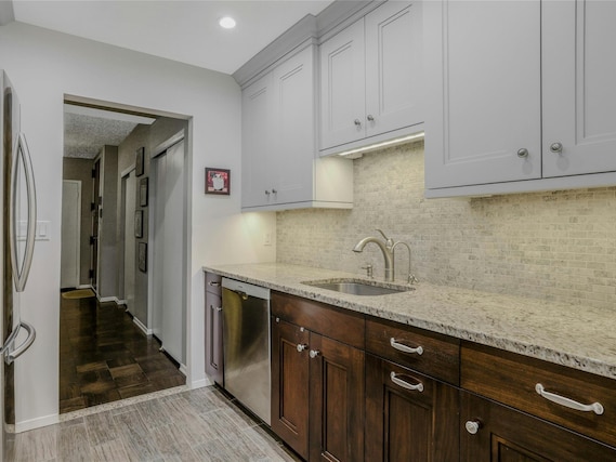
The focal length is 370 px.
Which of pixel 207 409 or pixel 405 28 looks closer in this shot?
pixel 405 28

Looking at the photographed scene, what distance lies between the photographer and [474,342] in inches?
44.3

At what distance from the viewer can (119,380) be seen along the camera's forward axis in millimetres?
2885

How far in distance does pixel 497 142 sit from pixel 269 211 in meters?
1.92

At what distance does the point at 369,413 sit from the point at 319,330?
408 millimetres

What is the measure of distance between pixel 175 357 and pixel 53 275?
138 centimetres

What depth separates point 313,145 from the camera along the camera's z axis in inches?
91.2

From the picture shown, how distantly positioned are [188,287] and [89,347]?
156 cm

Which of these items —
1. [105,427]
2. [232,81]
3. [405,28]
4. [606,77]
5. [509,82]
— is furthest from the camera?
[232,81]

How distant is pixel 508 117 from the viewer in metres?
1.37

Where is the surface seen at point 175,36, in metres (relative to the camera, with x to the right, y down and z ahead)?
(-0.86, -1.27, 2.42)

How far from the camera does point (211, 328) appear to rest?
2787 mm

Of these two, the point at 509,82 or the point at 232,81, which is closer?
the point at 509,82

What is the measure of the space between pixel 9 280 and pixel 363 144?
167 centimetres

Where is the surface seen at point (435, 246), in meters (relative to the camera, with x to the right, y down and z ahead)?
(0.67, 0.08, 1.98)

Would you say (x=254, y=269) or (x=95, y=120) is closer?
(x=254, y=269)

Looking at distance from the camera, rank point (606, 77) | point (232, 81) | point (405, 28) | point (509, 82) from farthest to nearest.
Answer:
point (232, 81)
point (405, 28)
point (509, 82)
point (606, 77)

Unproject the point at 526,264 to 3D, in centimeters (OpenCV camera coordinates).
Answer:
(92, 14, 162)

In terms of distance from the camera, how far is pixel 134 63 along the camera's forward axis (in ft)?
8.62

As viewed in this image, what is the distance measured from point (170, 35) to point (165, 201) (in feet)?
5.63

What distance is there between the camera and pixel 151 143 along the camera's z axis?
416 centimetres

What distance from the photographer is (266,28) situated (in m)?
2.35

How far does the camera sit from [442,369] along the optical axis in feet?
4.00
